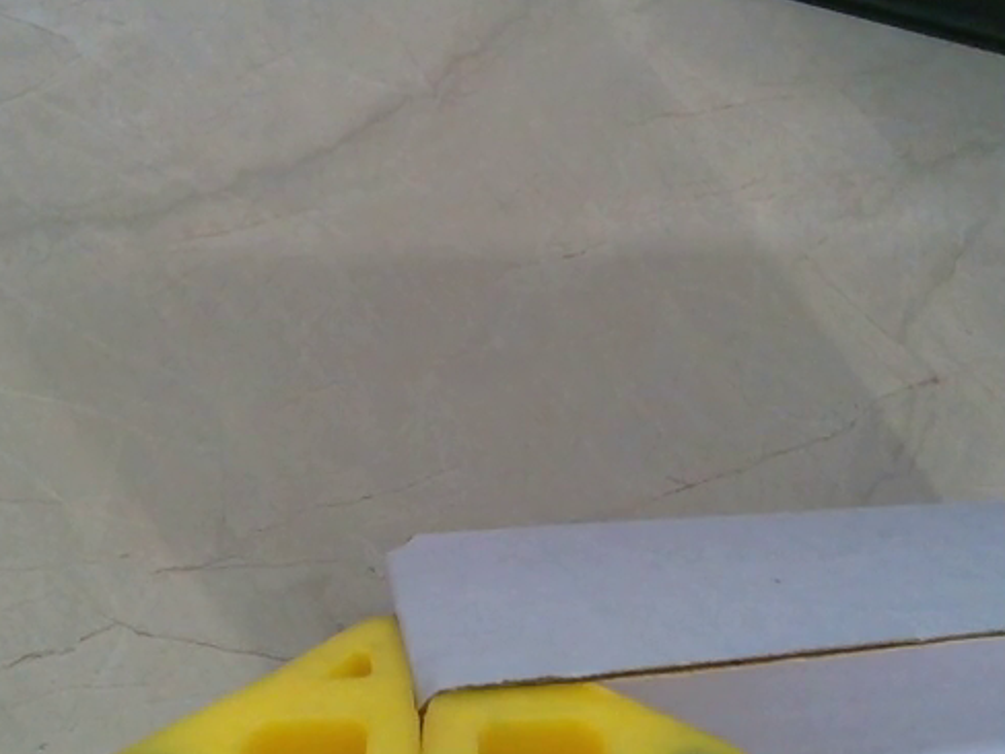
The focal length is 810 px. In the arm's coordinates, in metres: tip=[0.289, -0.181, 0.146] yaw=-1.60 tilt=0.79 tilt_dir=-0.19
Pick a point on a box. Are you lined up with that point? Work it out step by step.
Box: pixel (890, 656)
Going straight down, the gripper lands at: (341, 657)
Gap right in the picture ≈ 0.055 m
Gap up in the picture ≈ 0.002 m
Picture right, in the arm's axes = (cos(yaw), sin(yaw)) = (cos(-1.60), sin(-1.60)) = (-0.029, -1.000)
Picture up, in the arm's axes = (-sin(yaw), cos(yaw)) = (1.000, -0.029)
Move = gap right × picture right + gap up × picture up = 0.055 × (-0.029, -1.000) + 0.002 × (1.000, -0.029) = (0.000, -0.055) m
Target = tip + move = (0.289, -0.181) + (0.000, -0.055) = (0.289, -0.236) m
Length of the move = √(0.000² + (-0.055)²) = 0.055 m
Lined up (within 0.02 m)? 0.055 ≥ 0.02, so no
